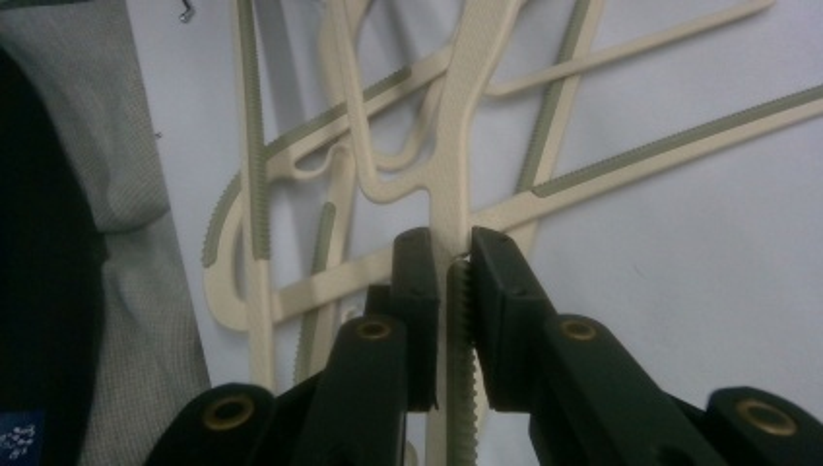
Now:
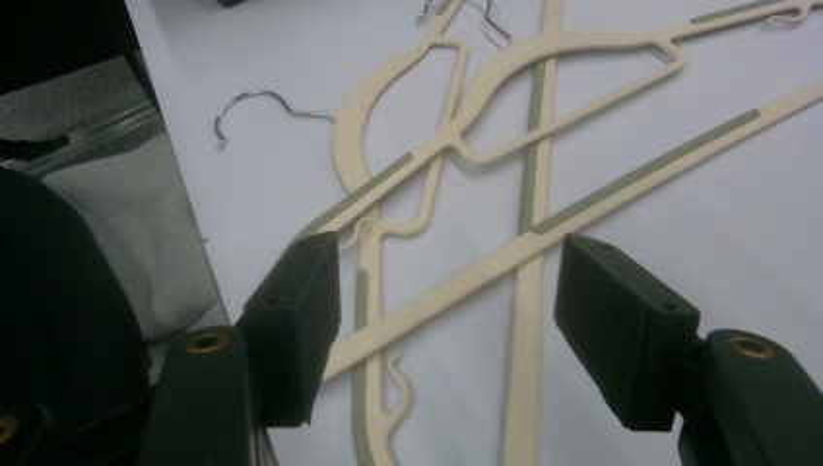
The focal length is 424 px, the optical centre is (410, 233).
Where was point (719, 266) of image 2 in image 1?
[732, 268]
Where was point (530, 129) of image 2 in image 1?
[560, 60]
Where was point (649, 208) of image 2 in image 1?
[673, 185]
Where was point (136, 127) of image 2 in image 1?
out of view
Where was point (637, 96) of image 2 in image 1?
[701, 37]
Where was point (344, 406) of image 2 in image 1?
[289, 352]
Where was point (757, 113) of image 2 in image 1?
out of view
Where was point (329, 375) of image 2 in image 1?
[278, 318]
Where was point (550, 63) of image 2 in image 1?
out of view
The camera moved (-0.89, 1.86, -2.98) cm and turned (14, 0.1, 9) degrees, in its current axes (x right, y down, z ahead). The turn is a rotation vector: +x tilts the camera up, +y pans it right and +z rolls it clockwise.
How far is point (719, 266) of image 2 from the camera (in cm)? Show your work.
Same point in image 1: (732, 268)
Lens distortion: small
With the camera's turn undone = (732, 268) rotated by (-14, -0.1, -9) degrees = (752, 322)
Parallax in y = 322 − 266 = 56 px
Pixels from centre = 322 − 233 = 89 px
Depth = (focal length × move down − pixels from centre × move ahead) ÷ parallax = (424 × 1.86 − 89 × (-2.98)) ÷ 56 = (788.64 − (-265.22)) ÷ 56 = 1053.86 ÷ 56 = 18.8 cm
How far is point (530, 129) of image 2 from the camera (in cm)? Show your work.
Same point in image 1: (560, 60)
Lens distortion: small
With the camera's turn undone = (560, 60) rotated by (-14, -0.1, -9) degrees = (530, 152)
Parallax in y = 152 − 129 = 23 px
Pixels from centre = 152 − 233 = -81 px
Depth = (focal length × move down − pixels from centre × move ahead) ÷ parallax = (424 × 1.86 − (-81) × (-2.98)) ÷ 23 = (788.64 − 241.38) ÷ 23 = 547.26 ÷ 23 = 23.8 cm
